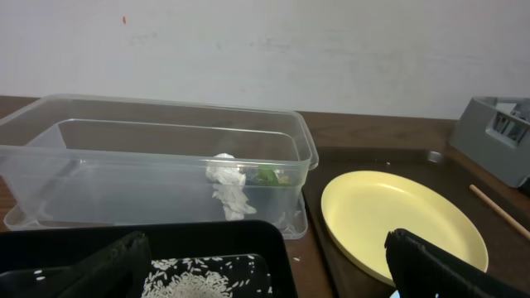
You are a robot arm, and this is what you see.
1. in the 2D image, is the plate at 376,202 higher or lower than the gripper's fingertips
Higher.
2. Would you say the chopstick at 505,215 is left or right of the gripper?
Right.
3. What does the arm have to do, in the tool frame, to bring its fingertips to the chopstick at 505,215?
0.328 m right, 0.171 m down and 0.219 m forward.
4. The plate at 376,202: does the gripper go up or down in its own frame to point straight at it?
Down.
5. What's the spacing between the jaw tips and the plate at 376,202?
0.312 m.
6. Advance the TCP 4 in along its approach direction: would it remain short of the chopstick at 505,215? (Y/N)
Y.
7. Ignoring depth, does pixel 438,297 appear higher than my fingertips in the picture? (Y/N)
N.
